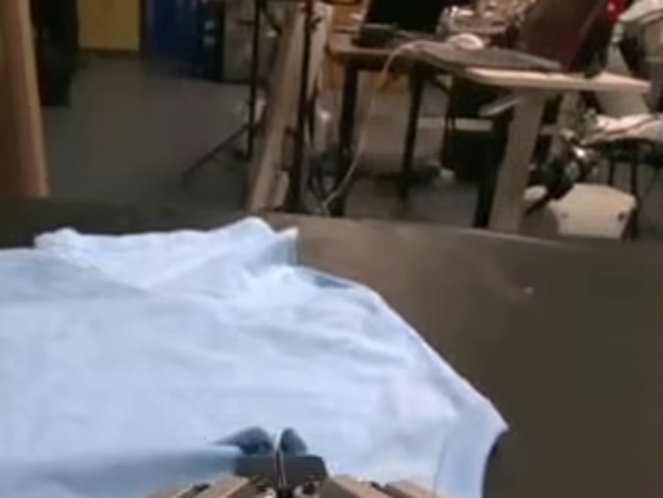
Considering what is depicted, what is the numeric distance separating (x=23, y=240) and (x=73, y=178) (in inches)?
118.15

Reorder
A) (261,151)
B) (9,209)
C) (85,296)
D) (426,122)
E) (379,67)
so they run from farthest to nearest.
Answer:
(426,122) > (261,151) > (379,67) > (9,209) > (85,296)

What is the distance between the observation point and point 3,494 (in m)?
0.237

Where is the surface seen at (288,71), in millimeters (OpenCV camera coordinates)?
(-157, -602, 2371)

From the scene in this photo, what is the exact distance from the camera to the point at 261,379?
12.33 inches

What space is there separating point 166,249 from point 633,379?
275 mm

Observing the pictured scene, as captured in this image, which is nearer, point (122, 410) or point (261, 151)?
point (122, 410)

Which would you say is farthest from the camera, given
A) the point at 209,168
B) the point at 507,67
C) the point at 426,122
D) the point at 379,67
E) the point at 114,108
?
the point at 114,108

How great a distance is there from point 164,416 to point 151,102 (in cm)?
495.4

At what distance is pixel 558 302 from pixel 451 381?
14.1 centimetres

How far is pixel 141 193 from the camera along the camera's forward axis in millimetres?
3112

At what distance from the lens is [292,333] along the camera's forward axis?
0.350 m

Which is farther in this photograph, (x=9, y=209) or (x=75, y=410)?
(x=9, y=209)

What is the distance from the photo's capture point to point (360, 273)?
1.445 ft

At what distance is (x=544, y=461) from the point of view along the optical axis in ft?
0.939

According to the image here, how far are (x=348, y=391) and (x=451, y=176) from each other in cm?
354.7

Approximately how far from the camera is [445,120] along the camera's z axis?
12.775 feet

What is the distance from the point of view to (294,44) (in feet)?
7.647

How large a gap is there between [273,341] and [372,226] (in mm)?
200

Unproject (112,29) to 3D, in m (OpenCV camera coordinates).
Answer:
(-2.077, -2.065, 6.365)

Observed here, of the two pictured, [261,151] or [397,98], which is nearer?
[261,151]

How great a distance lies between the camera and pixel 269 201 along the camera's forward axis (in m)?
2.558

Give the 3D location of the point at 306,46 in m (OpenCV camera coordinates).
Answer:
(-0.084, -0.615, 2.137)
